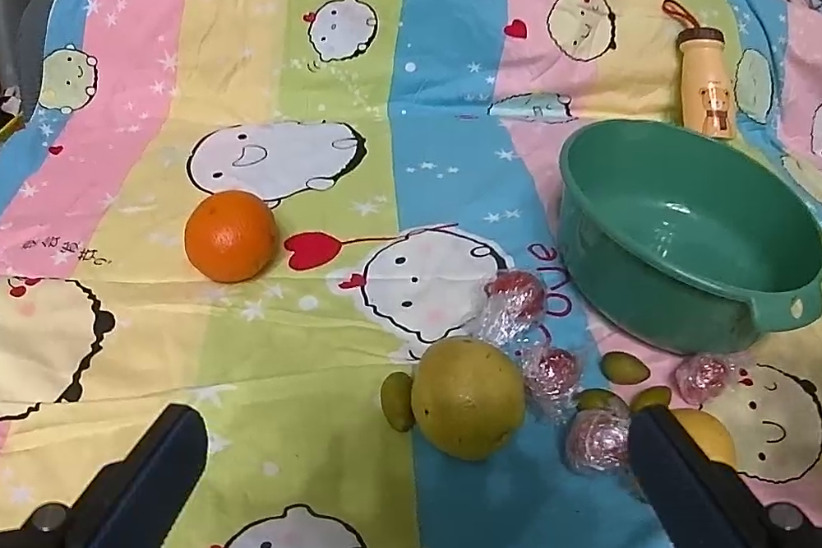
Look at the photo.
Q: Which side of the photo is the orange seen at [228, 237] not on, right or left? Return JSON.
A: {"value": "right"}
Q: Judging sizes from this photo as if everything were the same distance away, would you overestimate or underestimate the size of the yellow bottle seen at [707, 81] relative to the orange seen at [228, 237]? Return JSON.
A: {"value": "underestimate"}
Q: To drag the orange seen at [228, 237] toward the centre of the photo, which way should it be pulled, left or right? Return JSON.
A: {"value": "right"}
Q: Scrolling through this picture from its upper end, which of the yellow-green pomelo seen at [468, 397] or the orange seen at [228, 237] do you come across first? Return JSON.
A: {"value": "the orange"}
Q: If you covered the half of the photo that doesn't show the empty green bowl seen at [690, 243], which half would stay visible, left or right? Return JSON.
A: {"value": "right"}
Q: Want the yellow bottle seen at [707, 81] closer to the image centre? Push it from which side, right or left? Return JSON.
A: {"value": "right"}
